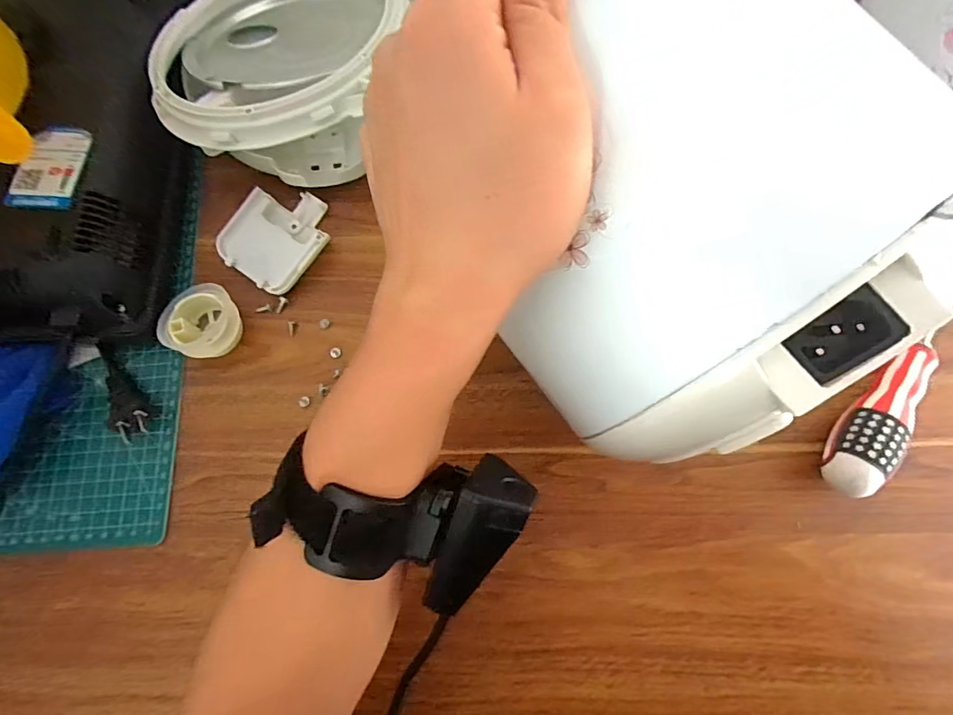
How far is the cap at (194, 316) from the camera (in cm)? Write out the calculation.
Endpoints: (157, 325), (243, 325)
True span ≈ 6.0 cm
Span in pixels = 243 − 157 = 86 px
Focal length ≈ 500 px
Depth = focal length × true span / span in pixels = 500 × 6.0 / 86 = 34.9 cm
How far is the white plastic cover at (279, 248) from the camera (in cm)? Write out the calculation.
Endpoints: (310, 193), (245, 277)
True span ≈ 8.0 cm
Span in pixels = √((310 − 245)² + (277 − 193)²) = 106 px
Depth = focal length × true span / span in pixels = 500 × 8.0 / 106 = 37.7 cm
